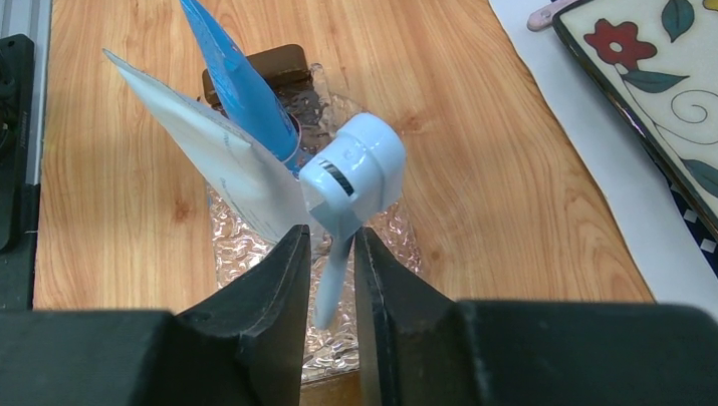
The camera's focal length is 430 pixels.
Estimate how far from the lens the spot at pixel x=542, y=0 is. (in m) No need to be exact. ~0.32 meters
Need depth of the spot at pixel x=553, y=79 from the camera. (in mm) ~296 millimeters
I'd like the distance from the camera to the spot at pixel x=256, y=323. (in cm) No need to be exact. ~7 centimeters
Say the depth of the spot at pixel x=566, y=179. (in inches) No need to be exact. ~11 inches
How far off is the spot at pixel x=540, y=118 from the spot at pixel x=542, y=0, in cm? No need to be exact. ~10 centimeters
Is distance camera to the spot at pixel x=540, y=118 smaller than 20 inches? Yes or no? yes
